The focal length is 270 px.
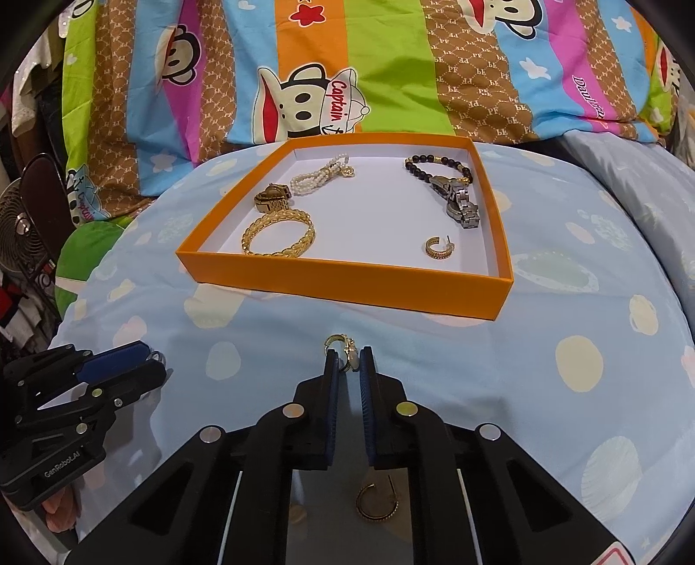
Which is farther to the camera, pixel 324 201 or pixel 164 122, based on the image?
pixel 164 122

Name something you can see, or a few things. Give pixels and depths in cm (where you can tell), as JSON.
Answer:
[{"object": "fan", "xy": [21, 234]}, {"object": "gold hoop earring", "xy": [375, 502]}, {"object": "small gold earring", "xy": [342, 347], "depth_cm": 13.1}]

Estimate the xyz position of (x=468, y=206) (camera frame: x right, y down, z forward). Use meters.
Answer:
(0.090, -0.065, 0.181)

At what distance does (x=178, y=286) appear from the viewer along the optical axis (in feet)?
0.611

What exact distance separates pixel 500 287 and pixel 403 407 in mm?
72

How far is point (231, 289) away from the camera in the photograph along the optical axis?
0.170 meters

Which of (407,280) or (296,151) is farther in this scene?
(296,151)

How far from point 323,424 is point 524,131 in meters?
0.444

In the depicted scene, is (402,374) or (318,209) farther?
(318,209)

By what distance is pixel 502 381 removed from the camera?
4.22 inches

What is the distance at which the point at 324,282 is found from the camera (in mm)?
140

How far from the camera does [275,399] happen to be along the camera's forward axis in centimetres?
12.0

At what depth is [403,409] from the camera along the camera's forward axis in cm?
7.8

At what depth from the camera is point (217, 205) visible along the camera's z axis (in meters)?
0.194

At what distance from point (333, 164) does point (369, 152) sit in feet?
0.171

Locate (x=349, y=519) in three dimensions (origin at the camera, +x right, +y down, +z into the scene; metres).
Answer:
(0.000, 0.092, 0.080)

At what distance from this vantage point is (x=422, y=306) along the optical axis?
13.4 centimetres

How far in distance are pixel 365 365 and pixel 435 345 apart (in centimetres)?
3.9
